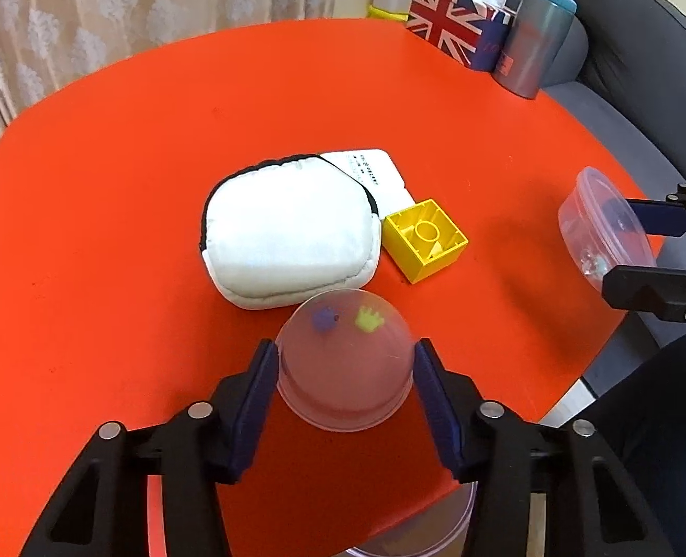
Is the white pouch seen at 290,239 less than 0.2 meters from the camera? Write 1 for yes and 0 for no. 1
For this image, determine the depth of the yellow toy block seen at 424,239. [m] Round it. Around 0.15 meters.
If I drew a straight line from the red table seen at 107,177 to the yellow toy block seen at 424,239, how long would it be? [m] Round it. Just about 0.21 meters.
